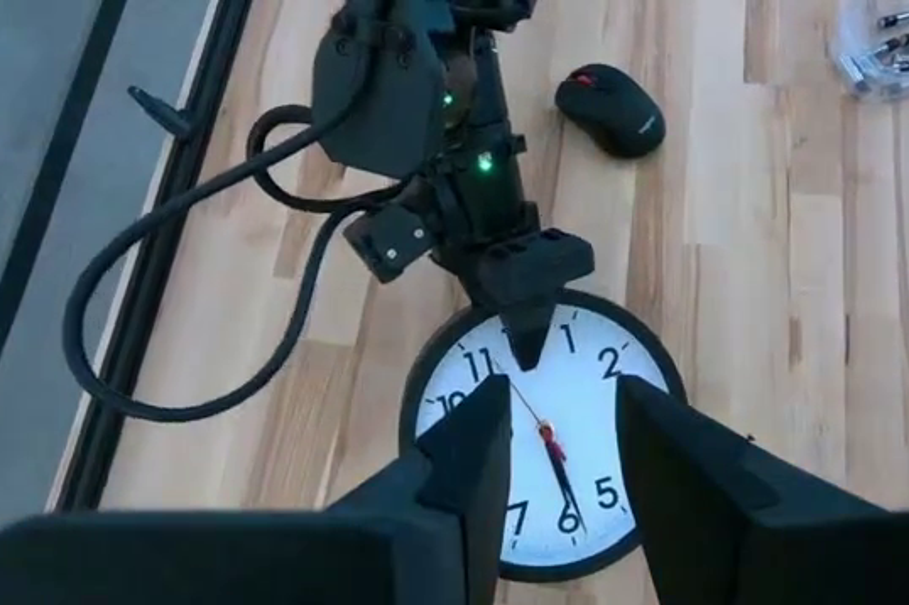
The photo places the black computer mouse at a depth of 0.477 m.
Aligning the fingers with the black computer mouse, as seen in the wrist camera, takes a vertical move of 0.065 m up.
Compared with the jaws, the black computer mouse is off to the right.
